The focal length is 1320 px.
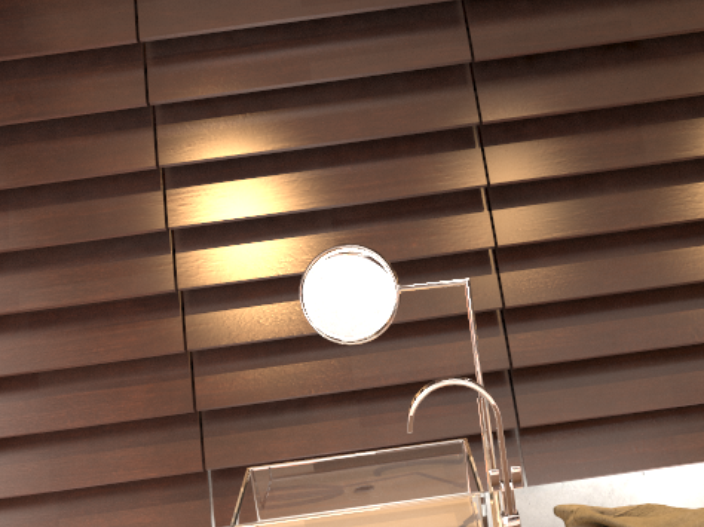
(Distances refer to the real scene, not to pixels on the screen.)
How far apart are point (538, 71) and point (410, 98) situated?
0.40m

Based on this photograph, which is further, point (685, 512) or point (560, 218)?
point (560, 218)

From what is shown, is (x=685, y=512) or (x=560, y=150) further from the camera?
(x=560, y=150)

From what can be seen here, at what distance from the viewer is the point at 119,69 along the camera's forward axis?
13.1ft

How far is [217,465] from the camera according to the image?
409 centimetres

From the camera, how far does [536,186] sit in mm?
4066

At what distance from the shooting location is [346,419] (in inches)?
162

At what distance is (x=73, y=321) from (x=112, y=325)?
123 millimetres

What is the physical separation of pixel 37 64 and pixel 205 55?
0.51 metres

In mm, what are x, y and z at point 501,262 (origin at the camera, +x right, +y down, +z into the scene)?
(464, -5, 4079)

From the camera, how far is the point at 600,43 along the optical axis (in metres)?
3.93

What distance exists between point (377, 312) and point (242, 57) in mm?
1792

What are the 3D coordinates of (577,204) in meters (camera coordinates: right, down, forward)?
(0.69, -0.18, 4.03)

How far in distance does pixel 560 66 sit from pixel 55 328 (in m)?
1.75

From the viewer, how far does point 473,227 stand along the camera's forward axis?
4024mm

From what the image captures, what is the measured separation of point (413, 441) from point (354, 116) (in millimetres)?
1019

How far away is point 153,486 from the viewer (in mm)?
4173

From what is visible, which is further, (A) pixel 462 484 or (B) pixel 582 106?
(B) pixel 582 106

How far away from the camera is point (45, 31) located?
3.96 metres

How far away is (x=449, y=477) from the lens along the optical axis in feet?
7.96

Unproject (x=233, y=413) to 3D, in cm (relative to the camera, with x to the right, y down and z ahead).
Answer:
(-37, 47, 415)
